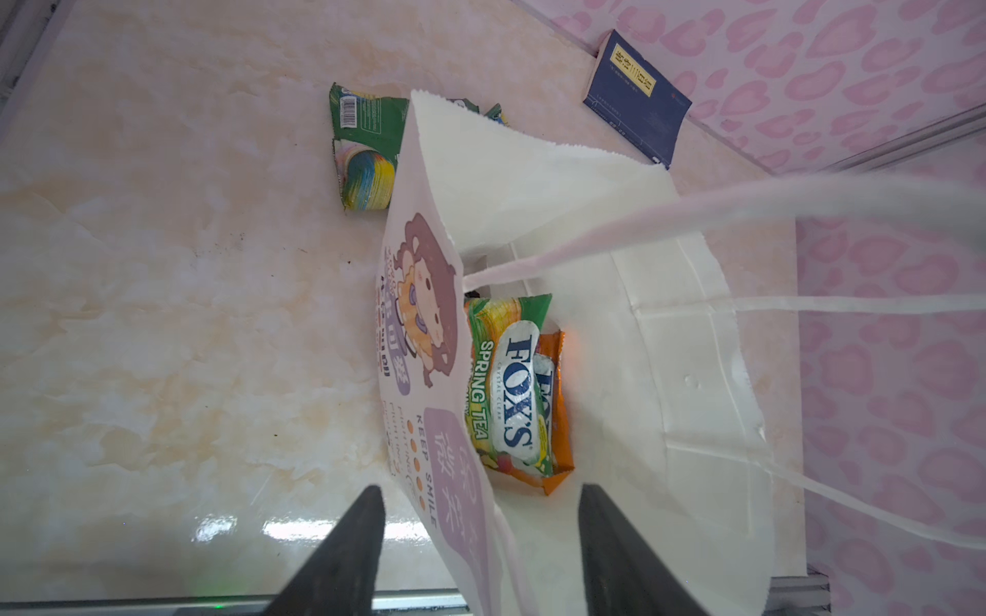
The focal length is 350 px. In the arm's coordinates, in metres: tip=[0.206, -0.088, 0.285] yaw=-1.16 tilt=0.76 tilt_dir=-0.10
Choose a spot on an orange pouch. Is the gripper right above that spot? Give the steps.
Orange pouch: pixel (558, 411)
Spot straight below the gripper: (356, 410)
Error right in the picture ≈ 0.134 m
Error up in the picture ≈ 0.006 m
Picture right, in the arm's axes = (cos(yaw), sin(yaw)) = (cos(-1.16), sin(-1.16)) = (0.399, -0.917)
Picture up, in the arm's axes = (-sin(yaw), cos(yaw)) = (0.917, 0.399)
Move = error right * picture right + error up * picture up = 0.134 * (0.399, -0.917) + 0.006 * (0.917, 0.399) = (0.059, -0.120) m
Target = tip + move = (0.206, -0.088) + (0.059, -0.120) = (0.265, -0.208) m
Distance to move = sqrt(0.059^2 + (-0.120)^2) = 0.134 m
Lined up (within 0.02 m)? 0.134 >= 0.02, so no
